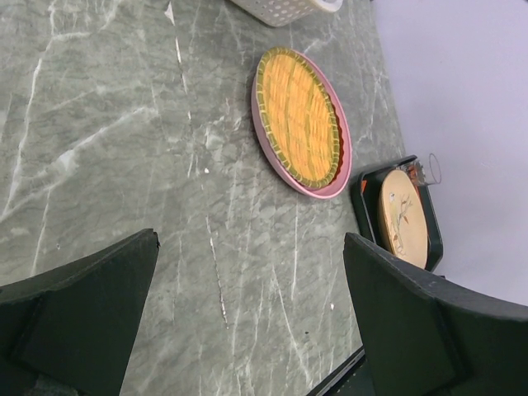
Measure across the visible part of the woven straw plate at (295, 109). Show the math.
Actual size ~ 17.3 cm
Edges: (275, 48), (321, 186)
Size in pixels = sqrt((321 - 275)**2 + (186 - 48)**2) = 145 px
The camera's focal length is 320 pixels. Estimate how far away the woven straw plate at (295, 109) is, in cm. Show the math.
Depth = focal length * actual size / size in pixels = 320 * 17.3 / 145 = 38.2 cm
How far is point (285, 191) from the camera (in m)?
0.40
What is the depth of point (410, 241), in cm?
62.1
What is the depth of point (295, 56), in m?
0.41
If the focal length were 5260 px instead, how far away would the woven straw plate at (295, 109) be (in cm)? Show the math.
Depth = focal length * actual size / size in pixels = 5260 * 17.3 / 145 = 627.6 cm
